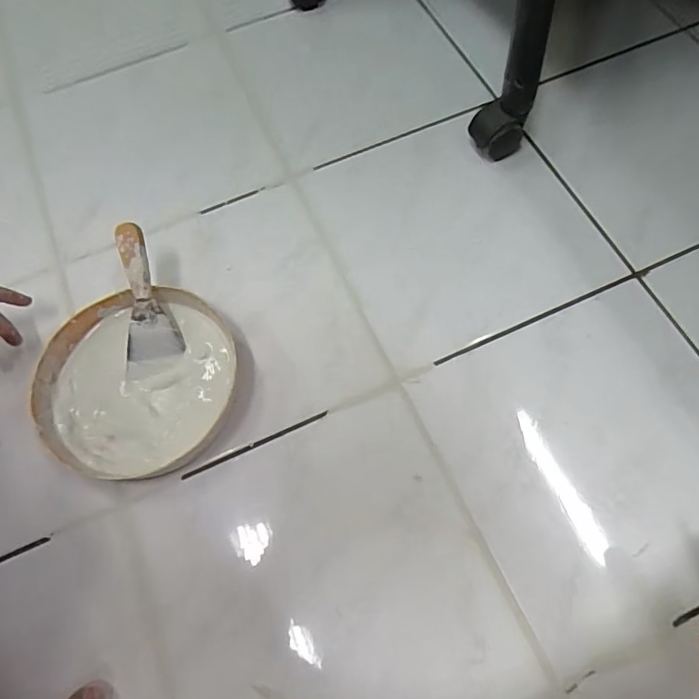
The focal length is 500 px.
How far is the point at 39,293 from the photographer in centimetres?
58.6

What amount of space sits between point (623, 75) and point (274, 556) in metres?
0.77

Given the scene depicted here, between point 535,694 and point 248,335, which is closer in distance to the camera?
point 535,694

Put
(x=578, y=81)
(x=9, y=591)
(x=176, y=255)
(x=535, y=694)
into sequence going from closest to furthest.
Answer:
1. (x=535, y=694)
2. (x=9, y=591)
3. (x=176, y=255)
4. (x=578, y=81)

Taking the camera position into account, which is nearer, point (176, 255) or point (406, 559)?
point (406, 559)

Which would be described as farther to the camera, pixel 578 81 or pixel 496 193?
pixel 578 81

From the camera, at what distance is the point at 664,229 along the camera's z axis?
1.973 feet

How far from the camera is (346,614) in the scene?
1.489 feet

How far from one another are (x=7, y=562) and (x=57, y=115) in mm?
696

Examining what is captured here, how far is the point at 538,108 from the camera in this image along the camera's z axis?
2.255 ft

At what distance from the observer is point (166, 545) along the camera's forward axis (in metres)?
0.48

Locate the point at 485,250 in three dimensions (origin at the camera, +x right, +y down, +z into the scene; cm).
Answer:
(16.2, -11.7, 59.8)

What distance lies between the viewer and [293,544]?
0.48 m

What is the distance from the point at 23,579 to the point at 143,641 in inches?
5.18

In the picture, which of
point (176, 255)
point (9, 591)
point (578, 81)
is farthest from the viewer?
point (578, 81)

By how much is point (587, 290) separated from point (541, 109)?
0.29m

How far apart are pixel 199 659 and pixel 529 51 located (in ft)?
2.35

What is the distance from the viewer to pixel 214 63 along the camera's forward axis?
748 millimetres

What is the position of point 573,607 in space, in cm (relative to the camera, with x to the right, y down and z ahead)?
(20.1, 23.1, 45.1)

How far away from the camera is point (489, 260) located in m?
0.59

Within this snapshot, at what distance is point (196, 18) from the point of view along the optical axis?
746mm

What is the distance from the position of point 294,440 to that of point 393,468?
0.10 meters

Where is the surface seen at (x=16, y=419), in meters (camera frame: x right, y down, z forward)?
(-0.346, 0.072, 0.523)
